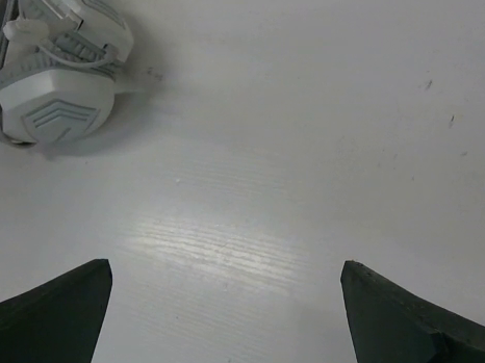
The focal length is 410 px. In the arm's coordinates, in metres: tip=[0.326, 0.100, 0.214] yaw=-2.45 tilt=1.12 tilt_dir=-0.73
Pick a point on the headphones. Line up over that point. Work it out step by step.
Headphones: pixel (58, 41)
Spot straight below the gripper: (307, 293)
Error right in the picture ≈ -0.180 m
Error up in the picture ≈ 0.200 m
Picture right, in the arm's axes = (cos(yaw), sin(yaw)) = (cos(-2.45), sin(-2.45)) = (-0.770, -0.638)
Picture up, in the arm's axes = (-sin(yaw), cos(yaw)) = (0.638, -0.770)
Move = error right × picture right + error up × picture up = -0.180 × (-0.770, -0.638) + 0.200 × (0.638, -0.770) = (0.266, -0.039) m
Target = tip + move = (0.326, 0.100) + (0.266, -0.039) = (0.592, 0.061) m
Length of the move = √(0.266² + (-0.039)²) = 0.269 m
Lined up already (within 0.02 m)? 0.269 ≥ 0.02, so no
